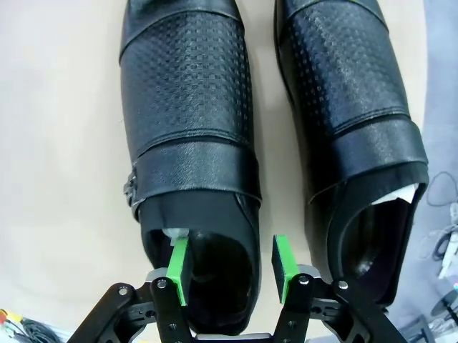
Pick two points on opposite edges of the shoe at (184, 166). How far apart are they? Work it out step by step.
Physical size ≈ 6.4 cm
Edges: (132, 169), (258, 164)
Size in the image = √((258 − 132)² + (169 − 164)²) = 126 px
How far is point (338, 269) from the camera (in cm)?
14.3
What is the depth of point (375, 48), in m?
0.121
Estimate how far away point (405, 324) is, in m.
1.787
